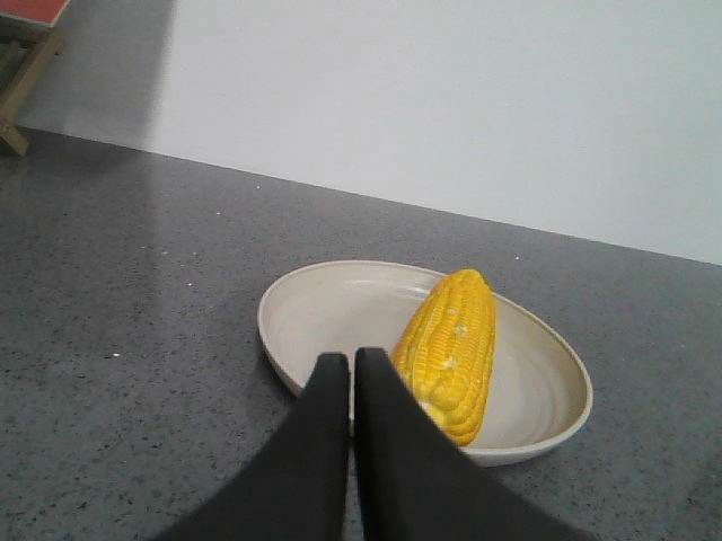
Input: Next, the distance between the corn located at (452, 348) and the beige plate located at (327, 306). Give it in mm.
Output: ~120 millimetres
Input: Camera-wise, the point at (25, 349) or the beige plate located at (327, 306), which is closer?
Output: the point at (25, 349)
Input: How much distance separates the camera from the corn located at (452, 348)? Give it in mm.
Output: ~311 millimetres
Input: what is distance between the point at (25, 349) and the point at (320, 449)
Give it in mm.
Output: ~290 millimetres
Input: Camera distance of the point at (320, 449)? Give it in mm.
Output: ~79 millimetres
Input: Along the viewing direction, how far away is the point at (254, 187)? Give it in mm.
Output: ~644 millimetres
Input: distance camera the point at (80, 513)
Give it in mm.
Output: ~223 millimetres
